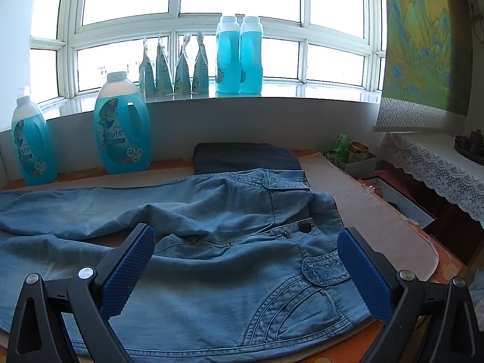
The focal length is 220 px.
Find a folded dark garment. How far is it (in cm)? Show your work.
Position in the image: (243, 157)
Edge pixels: (192, 159), (294, 154)
Size in the image = sqrt((294 - 192)^2 + (159 - 154)^2) = 102 px
True size: about 26.7 cm
Distance = focal length * true size / size in the image = 220 * 26.7 / 102 = 57.6 cm
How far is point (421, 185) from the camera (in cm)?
69.6
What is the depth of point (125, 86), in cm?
48.3
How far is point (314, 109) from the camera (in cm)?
72.6
